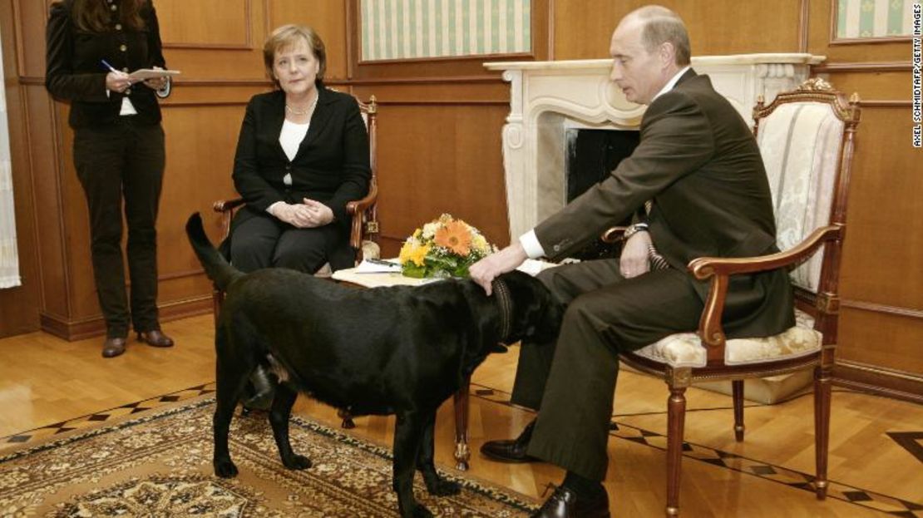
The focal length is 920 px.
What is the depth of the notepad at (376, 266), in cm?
319.1
